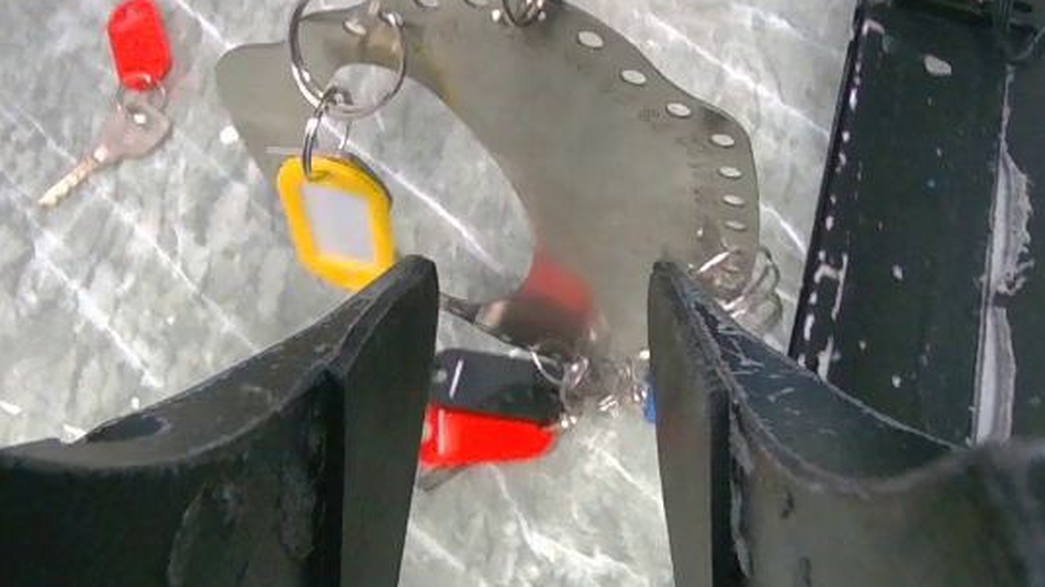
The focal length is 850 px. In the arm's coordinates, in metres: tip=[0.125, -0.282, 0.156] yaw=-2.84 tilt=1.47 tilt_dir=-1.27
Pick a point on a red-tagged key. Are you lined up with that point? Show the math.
Red-tagged key: pixel (136, 30)
Spot straight below the gripper: (539, 473)
Error right in the image ≈ -0.170 m
Error up in the image ≈ 0.168 m
Image right, in the arm's axes = (cos(yaw), sin(yaw)) = (cos(-2.84), sin(-2.84)) = (-0.955, -0.297)
Image up, in the arm's axes = (-sin(yaw), cos(yaw)) = (0.297, -0.955)
Move = error right × image right + error up × image up = -0.170 × (-0.955, -0.297) + 0.168 × (0.297, -0.955) = (0.212, -0.110) m
Target = tip + move = (0.125, -0.282) + (0.212, -0.110) = (0.337, -0.392) m
Distance to move = √(0.212² + (-0.110)²) = 0.239 m
Lined up (within 0.02 m)? 0.239 ≥ 0.02, so no
